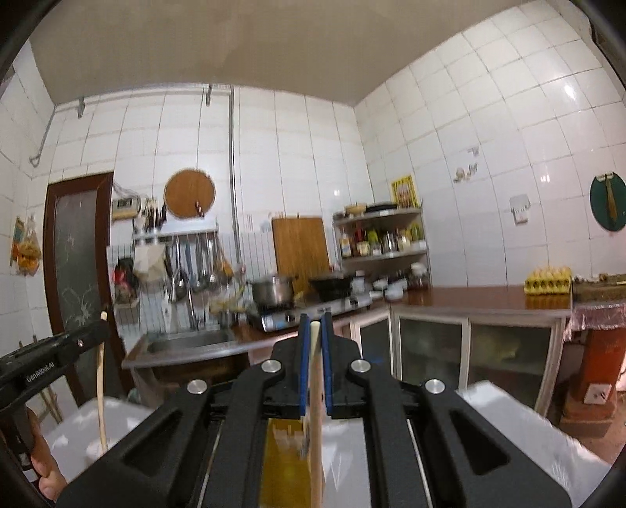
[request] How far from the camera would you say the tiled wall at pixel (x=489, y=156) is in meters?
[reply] ~1.23 m
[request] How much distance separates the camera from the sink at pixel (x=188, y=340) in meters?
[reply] ~1.12 m
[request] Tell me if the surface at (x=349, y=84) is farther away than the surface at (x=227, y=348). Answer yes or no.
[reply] yes
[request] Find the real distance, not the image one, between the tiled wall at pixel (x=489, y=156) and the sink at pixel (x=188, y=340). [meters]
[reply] ~2.21 m
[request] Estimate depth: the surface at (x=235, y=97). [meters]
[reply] ~1.69 m
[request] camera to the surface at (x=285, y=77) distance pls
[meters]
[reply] ~1.73 m
